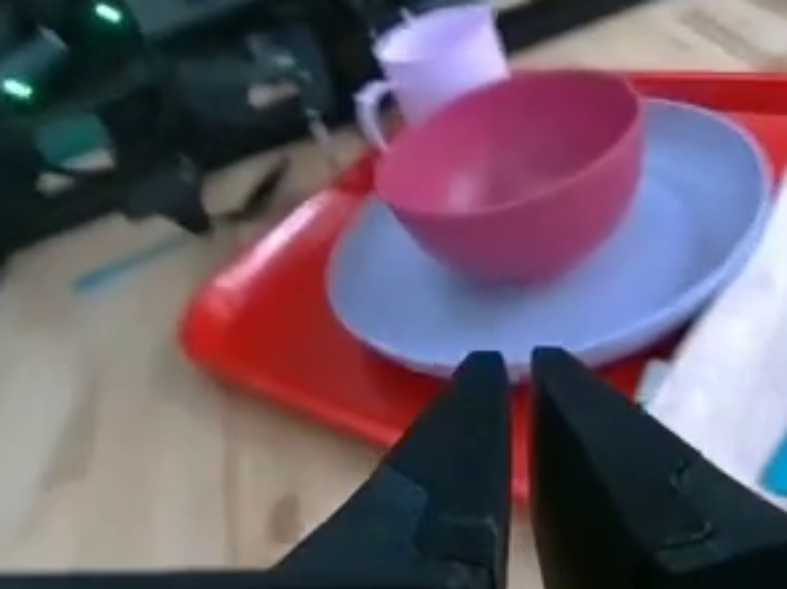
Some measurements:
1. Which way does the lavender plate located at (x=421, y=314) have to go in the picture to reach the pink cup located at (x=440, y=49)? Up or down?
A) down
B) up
B
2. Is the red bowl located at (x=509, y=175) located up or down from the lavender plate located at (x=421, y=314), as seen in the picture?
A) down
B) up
B
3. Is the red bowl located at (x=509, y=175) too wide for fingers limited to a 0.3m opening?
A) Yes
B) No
B
